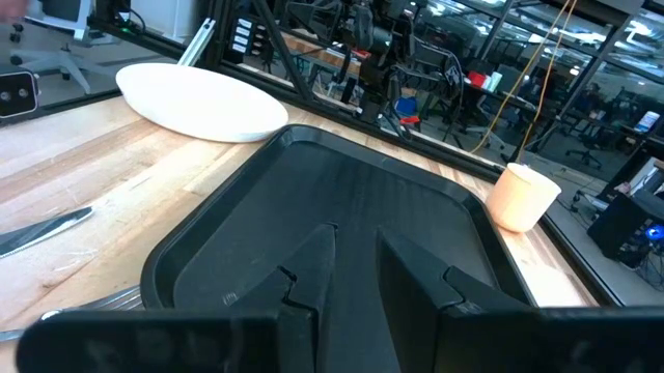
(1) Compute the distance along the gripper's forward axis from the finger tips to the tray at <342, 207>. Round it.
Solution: 29 cm.
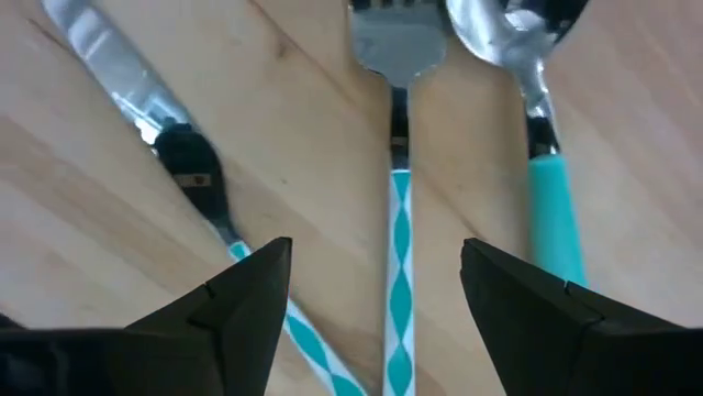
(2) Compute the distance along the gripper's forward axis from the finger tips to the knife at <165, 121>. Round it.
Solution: 3 cm.
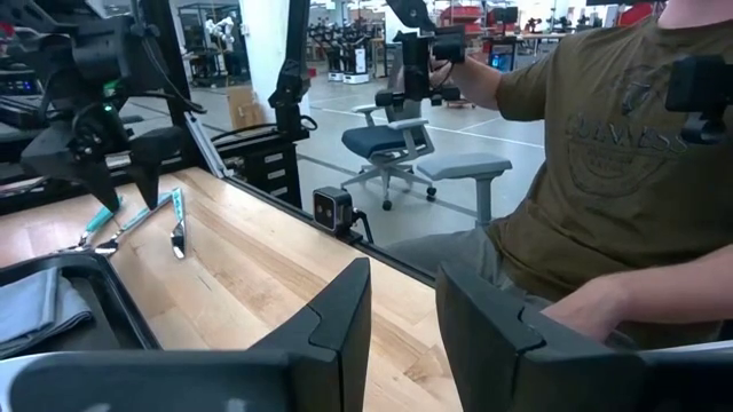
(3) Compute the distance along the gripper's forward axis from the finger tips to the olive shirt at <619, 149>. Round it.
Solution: 34 cm.
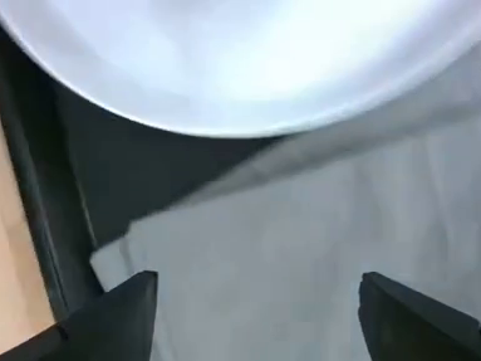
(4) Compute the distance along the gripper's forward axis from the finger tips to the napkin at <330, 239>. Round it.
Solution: 7 cm.
